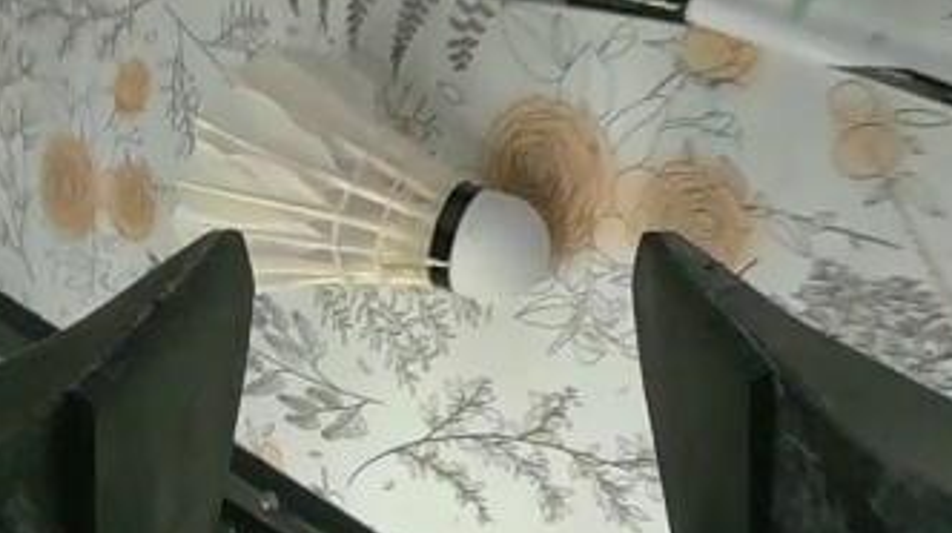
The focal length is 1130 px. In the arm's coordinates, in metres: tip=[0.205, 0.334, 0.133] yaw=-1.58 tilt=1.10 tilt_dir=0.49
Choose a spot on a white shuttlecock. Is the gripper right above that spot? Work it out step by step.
White shuttlecock: pixel (336, 202)
Where the gripper would land: (815, 224)
Offset right in the picture ≈ -0.096 m
Offset up in the picture ≈ 0.004 m
Picture right, in the arm's axes = (cos(yaw), sin(yaw)) = (cos(-1.58), sin(-1.58)) = (-0.009, -1.000)
Picture up, in the arm's axes = (-sin(yaw), cos(yaw)) = (1.000, -0.009)
Move = offset right * picture right + offset up * picture up = -0.096 * (-0.009, -1.000) + 0.004 * (1.000, -0.009) = (0.005, 0.096) m
Target = tip + move = (0.205, 0.334) + (0.005, 0.096) = (0.210, 0.430) m
Distance to move = sqrt(0.005^2 + 0.096^2) = 0.096 m
Lined up (within 0.02 m)? 0.096 >= 0.02, so no
